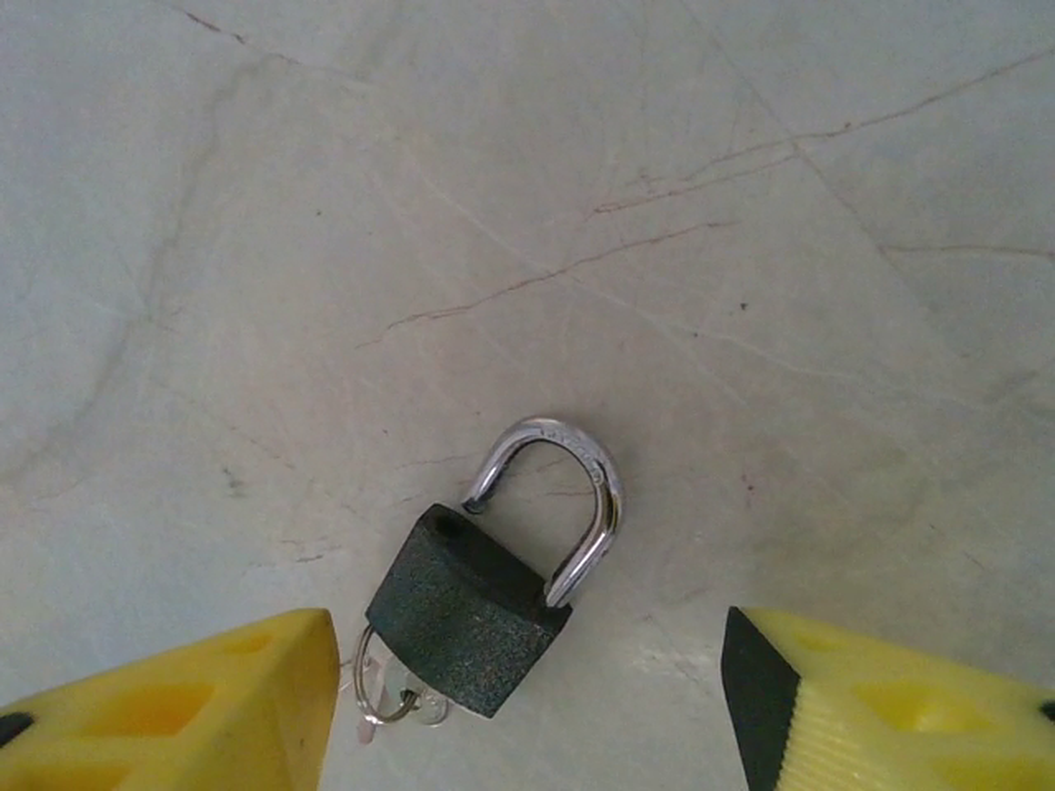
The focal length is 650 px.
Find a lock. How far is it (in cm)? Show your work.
Location: (464, 610)
Endpoints: (419, 519), (570, 604)
Span in pixels = √((570 - 419)² + (604 - 519)²) = 173 px
True span ≈ 3.1 cm
Distance from the camera = focal length × true span / span in pixels = 650 × 3.1 / 173 = 11.6 cm
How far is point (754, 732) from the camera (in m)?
0.083
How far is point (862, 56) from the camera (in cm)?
7.9
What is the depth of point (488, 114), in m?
0.104
